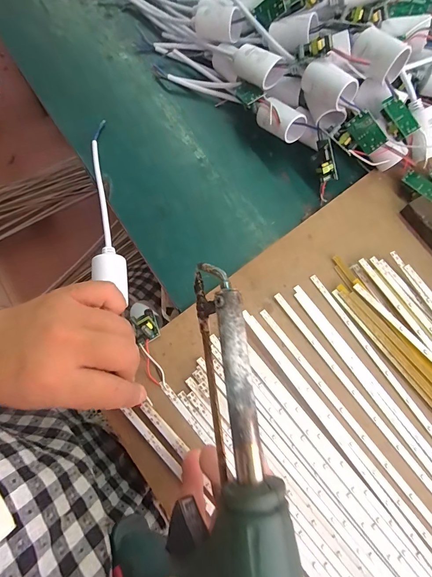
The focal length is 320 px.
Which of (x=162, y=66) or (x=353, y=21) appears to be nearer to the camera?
(x=353, y=21)

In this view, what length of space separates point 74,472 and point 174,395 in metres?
0.08

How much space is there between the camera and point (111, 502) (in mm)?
245

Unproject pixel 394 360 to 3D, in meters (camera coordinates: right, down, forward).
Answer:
(0.149, 0.060, 0.263)

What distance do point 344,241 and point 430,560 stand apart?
0.25m

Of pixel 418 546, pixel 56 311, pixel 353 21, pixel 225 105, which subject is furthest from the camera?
pixel 225 105

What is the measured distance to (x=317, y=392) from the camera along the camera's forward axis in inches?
10.17

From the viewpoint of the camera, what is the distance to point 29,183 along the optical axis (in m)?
1.06

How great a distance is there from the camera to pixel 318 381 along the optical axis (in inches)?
10.27

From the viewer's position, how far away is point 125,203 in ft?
1.04

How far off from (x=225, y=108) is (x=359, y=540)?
40.9 cm

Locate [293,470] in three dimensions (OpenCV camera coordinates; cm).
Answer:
(5.9, 13.9, 24.1)

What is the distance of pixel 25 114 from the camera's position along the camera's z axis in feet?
4.33

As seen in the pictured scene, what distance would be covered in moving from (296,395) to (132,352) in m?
0.14

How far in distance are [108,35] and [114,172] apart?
192 millimetres

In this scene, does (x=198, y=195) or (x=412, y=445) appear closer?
(x=412, y=445)

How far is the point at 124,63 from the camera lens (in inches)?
14.40

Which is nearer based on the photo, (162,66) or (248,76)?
(248,76)

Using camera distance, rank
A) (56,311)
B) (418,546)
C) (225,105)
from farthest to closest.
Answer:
(225,105)
(418,546)
(56,311)

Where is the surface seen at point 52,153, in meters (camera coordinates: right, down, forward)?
(-0.635, -0.525, 1.227)

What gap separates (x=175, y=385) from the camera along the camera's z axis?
0.853ft

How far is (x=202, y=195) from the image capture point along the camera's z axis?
31.7cm
